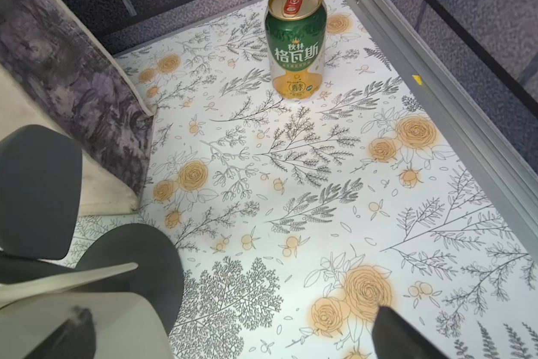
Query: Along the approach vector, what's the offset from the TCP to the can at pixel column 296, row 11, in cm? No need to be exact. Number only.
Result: 26
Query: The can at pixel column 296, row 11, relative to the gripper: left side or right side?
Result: right
